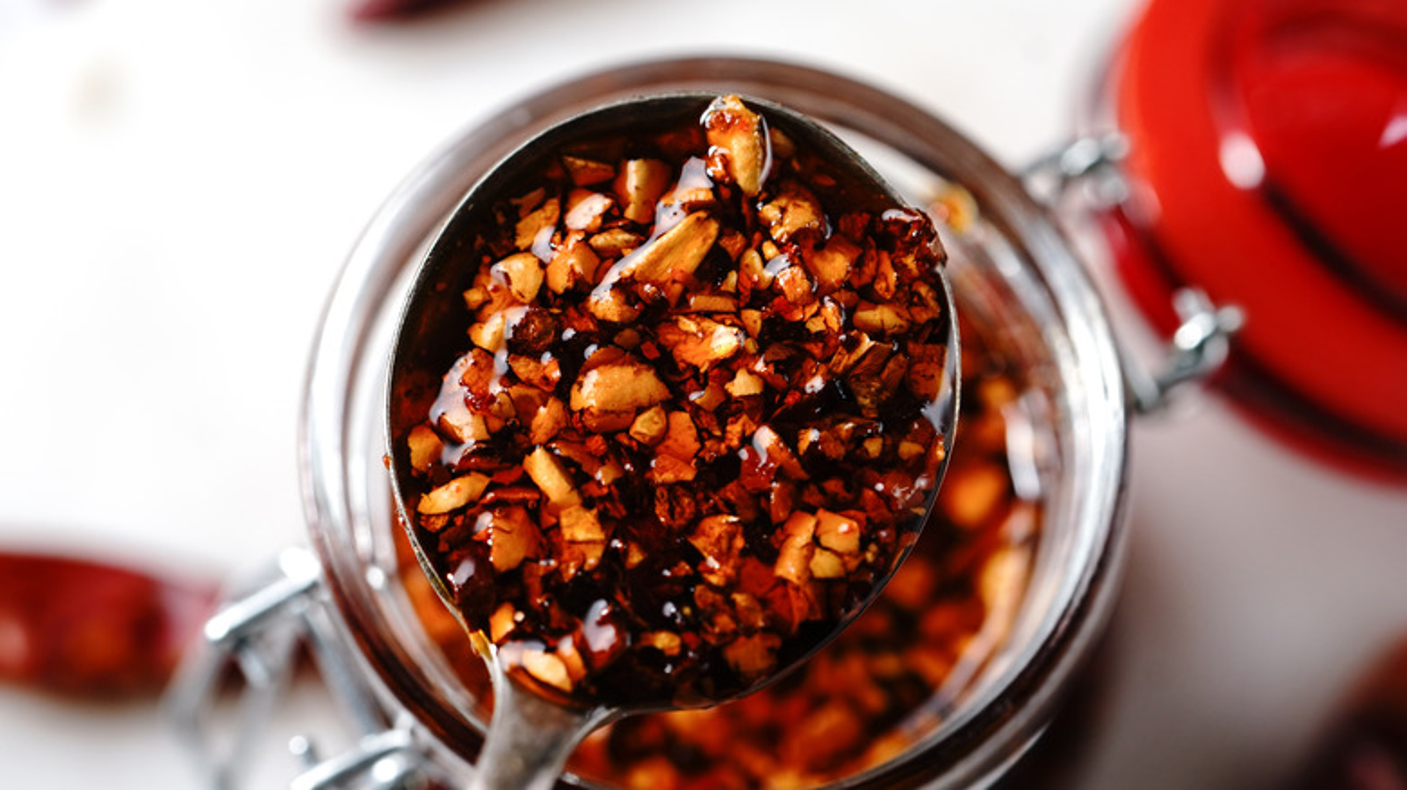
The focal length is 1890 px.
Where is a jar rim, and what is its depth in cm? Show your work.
Pixel: (819, 100)
Edge pixels: (329, 302), (1122, 460)
Size in the image = √((1122 - 329)² + (460 - 302)²) = 809 px
Actual size ≈ 9.2 cm
Depth = focal length × actual size / size in the image = 1890 × 9.2 / 809 = 21.5 cm
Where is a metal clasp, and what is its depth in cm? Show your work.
Pixel: (1191, 305)
Edge pixels: (1068, 143), (1198, 381)
Size in the image = √((1198 - 1068)² + (381 - 143)²) = 271 px
Actual size ≈ 3.3 cm
Depth = focal length × actual size / size in the image = 1890 × 3.3 / 271 = 23.0 cm
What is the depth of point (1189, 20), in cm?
25.1
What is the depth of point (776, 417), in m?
0.183
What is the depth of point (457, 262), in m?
0.189
